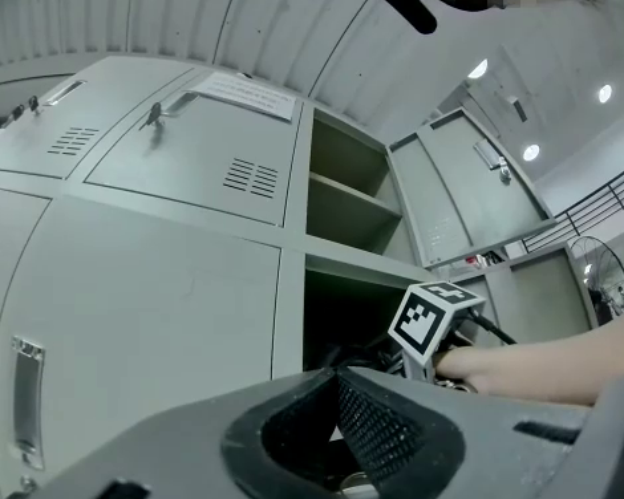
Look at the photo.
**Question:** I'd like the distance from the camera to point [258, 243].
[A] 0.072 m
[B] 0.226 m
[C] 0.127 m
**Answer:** [B] 0.226 m

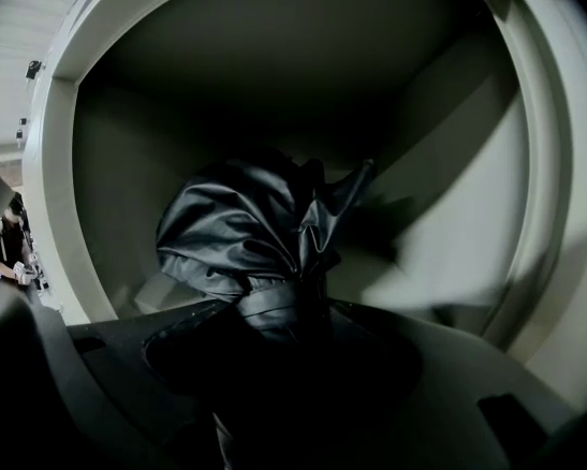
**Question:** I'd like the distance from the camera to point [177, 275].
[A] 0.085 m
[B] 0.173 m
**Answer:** [A] 0.085 m

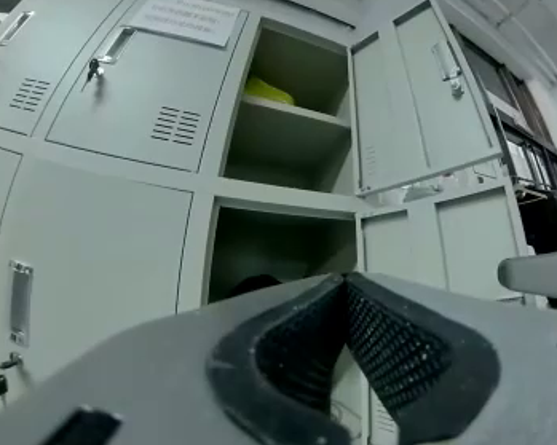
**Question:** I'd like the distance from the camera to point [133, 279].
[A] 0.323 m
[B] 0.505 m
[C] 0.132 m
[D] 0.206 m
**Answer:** [A] 0.323 m

